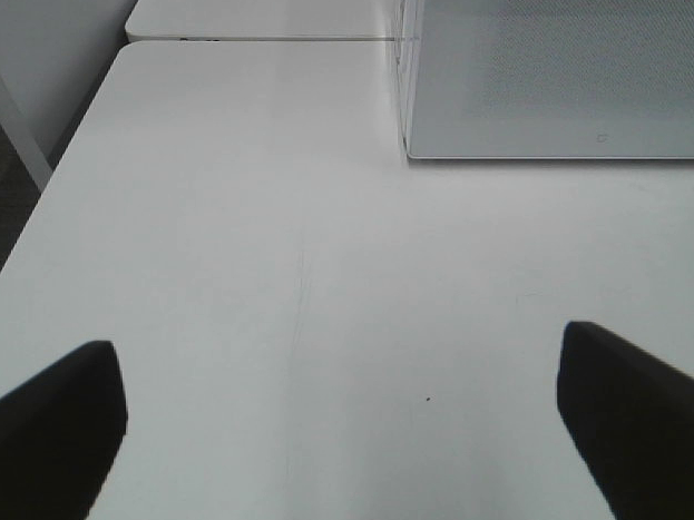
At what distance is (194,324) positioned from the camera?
1.437 feet

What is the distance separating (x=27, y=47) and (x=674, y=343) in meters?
0.65

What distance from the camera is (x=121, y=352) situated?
1.388ft

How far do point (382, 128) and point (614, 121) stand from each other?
0.734 ft

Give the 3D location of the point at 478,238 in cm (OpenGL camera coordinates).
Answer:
(11.7, 1.9, -48.9)

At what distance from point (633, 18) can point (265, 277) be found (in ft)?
1.18

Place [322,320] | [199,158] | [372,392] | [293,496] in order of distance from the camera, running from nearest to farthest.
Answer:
[293,496] → [372,392] → [322,320] → [199,158]

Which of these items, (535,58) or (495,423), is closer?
(495,423)

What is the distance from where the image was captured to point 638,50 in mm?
448

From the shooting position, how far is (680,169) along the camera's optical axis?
0.54 metres

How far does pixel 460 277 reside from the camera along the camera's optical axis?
464mm

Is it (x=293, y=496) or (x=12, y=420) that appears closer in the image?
(x=12, y=420)

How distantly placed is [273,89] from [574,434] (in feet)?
1.92

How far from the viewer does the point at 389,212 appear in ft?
1.68

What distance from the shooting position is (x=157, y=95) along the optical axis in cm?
63.2

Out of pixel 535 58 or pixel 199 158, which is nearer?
pixel 535 58

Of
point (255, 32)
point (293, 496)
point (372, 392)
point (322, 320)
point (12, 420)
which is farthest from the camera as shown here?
point (255, 32)

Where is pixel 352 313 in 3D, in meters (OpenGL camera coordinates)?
(0.004, -0.043, -0.443)

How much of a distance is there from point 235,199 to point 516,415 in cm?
30.9

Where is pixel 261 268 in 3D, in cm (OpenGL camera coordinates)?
(-7.4, -0.8, -47.2)

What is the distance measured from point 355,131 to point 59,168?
0.30m

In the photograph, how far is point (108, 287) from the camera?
1.512ft

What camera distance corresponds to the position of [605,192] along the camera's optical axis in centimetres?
52.4
